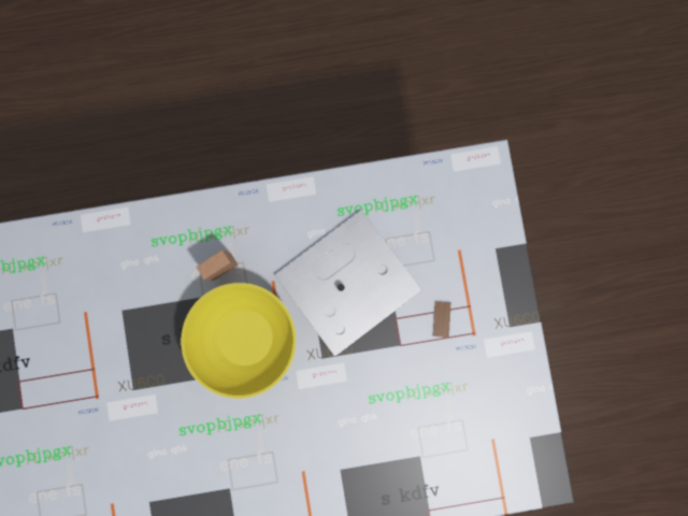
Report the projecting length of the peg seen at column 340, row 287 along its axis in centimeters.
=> 1.6
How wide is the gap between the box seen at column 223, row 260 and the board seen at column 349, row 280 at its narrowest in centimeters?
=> 6.5
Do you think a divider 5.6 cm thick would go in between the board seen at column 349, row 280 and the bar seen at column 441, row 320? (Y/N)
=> N
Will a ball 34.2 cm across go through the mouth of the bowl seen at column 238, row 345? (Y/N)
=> N
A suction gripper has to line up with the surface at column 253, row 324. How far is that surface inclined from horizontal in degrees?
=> 0
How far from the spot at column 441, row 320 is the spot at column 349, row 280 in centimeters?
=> 17.3
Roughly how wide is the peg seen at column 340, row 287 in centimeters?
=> 1.4
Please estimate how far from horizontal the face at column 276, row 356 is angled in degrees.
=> 44
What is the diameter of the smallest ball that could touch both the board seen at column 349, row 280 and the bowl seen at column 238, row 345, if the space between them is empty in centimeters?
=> 3.4
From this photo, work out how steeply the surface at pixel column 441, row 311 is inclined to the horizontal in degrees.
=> 0
